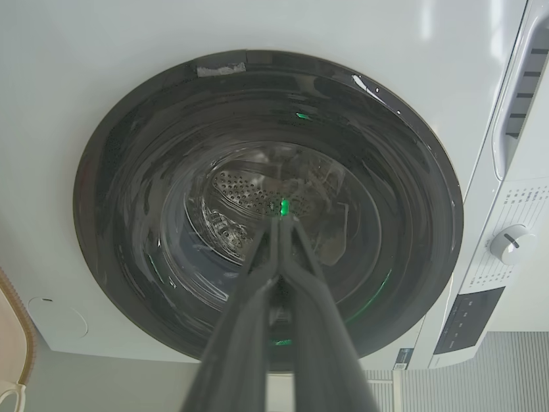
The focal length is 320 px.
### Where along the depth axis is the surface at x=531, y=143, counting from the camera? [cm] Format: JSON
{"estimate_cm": 37.1}

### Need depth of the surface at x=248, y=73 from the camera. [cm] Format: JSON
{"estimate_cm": 30.5}

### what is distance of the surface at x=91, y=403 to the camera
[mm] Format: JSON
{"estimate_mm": 790}

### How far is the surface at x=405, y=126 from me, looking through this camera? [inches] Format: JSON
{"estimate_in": 12.7}

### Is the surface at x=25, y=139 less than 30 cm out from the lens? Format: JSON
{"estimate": false}

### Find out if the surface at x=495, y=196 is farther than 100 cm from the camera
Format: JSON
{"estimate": false}

